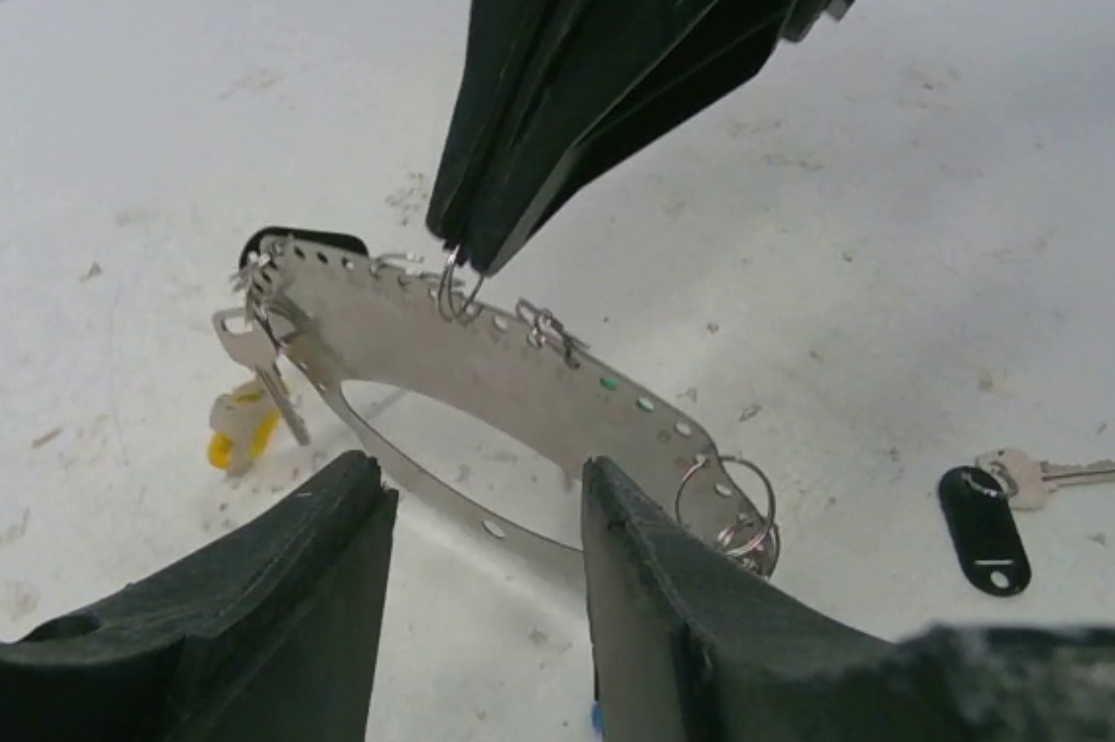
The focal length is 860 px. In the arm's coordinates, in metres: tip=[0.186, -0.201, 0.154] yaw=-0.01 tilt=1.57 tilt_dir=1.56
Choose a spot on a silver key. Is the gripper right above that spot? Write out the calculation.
Silver key: pixel (1027, 476)
Where the gripper would land: (502, 730)
Gap right in the image ≈ 0.191 m
Gap up in the image ≈ 0.087 m
Image right, in the arm's axes = (cos(yaw), sin(yaw)) = (cos(-0.01), sin(-0.01)) = (1.000, -0.010)
Image up, in the arm's axes = (-sin(yaw), cos(yaw)) = (0.010, 1.000)
Move = gap right * image right + gap up * image up = 0.191 * (1.000, -0.010) + 0.087 * (0.010, 1.000) = (0.192, 0.085) m
Goal = tip + move = (0.186, -0.201) + (0.192, 0.085) = (0.378, -0.116) m
Distance to move = sqrt(0.192^2 + 0.085^2) = 0.210 m
Lined up (within 0.02 m)? 0.210 >= 0.02, so no
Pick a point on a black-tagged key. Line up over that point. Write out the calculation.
Black-tagged key: pixel (969, 490)
Where the gripper would land: (502, 730)
Gap right in the image ≈ 0.167 m
Gap up in the image ≈ 0.081 m
Image right, in the arm's axes = (cos(yaw), sin(yaw)) = (cos(-0.01), sin(-0.01)) = (1.000, -0.010)
Image up, in the arm's axes = (-sin(yaw), cos(yaw)) = (0.010, 1.000)
Move = gap right * image right + gap up * image up = 0.167 * (1.000, -0.010) + 0.081 * (0.010, 1.000) = (0.168, 0.079) m
Goal = tip + move = (0.186, -0.201) + (0.168, 0.079) = (0.354, -0.122) m
Distance to move = sqrt(0.168^2 + 0.079^2) = 0.186 m
Lined up to begin with (within 0.02 m)? 0.186 >= 0.02, so no
